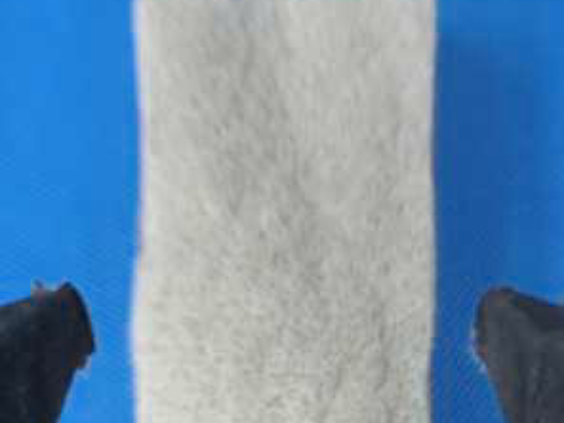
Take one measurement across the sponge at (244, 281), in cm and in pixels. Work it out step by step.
Real size ≈ 5.8 cm
Endpoints: (134, 281), (433, 281)
Apparent size = 433 - 134 = 299 px
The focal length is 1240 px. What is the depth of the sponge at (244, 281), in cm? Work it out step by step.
Distance from the camera = focal length × real size / apparent size = 1240 × 5.8 / 299 = 24.1 cm
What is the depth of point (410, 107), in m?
0.24
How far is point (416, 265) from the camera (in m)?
0.24
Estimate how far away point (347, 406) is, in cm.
23.4
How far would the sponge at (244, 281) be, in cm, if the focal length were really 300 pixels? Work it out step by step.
Distance from the camera = focal length × real size / apparent size = 300 × 5.8 / 299 = 5.8 cm
